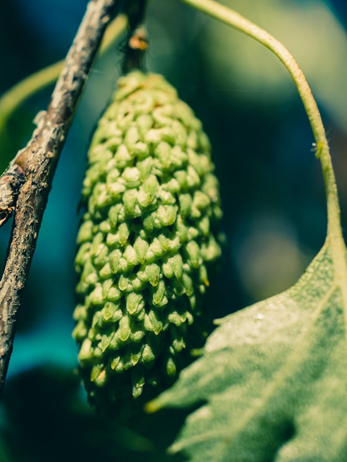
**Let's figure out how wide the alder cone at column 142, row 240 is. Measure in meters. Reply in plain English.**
It measures about 0.010m.

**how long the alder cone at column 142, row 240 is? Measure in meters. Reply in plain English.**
Maybe 0.024m.

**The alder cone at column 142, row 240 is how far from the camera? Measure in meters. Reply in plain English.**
About 0.053m.

